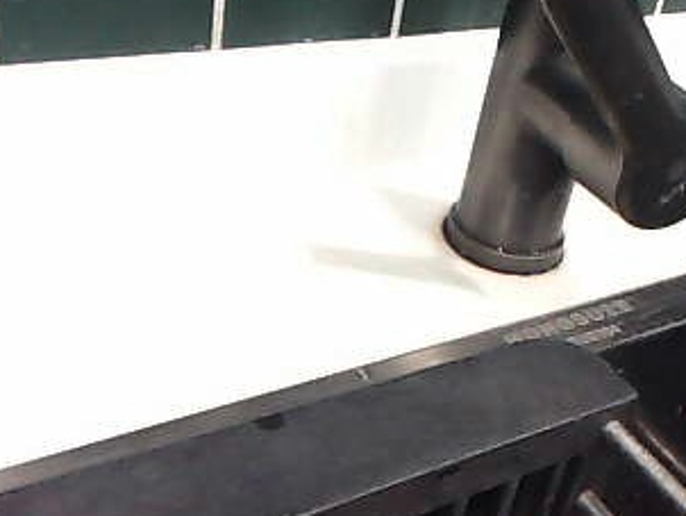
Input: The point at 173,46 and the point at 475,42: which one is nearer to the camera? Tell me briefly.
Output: The point at 173,46 is closer to the camera.
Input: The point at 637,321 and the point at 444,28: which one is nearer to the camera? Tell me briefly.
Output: The point at 637,321 is closer to the camera.
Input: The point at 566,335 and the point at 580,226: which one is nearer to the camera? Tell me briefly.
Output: The point at 566,335 is closer to the camera.
